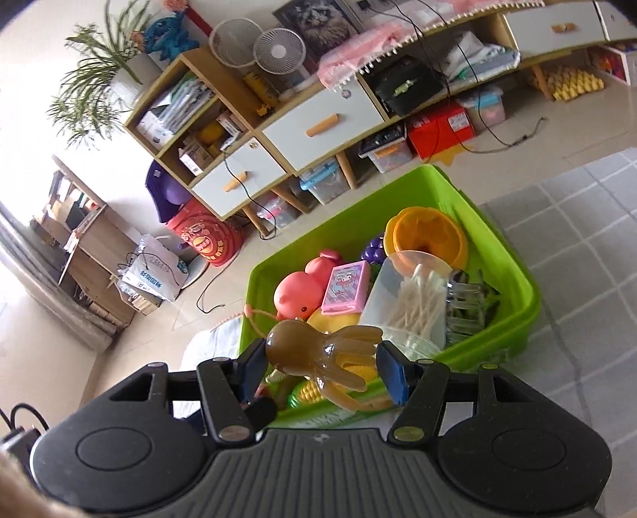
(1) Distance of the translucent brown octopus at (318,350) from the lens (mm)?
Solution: about 127 mm
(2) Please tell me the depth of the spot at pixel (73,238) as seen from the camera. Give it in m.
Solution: about 1.253 m
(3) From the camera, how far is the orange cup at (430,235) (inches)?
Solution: about 10.6 in
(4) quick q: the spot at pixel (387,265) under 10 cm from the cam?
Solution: no
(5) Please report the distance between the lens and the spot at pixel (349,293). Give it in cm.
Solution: about 25.7 cm
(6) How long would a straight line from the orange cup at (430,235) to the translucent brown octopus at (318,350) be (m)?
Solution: about 0.191 m
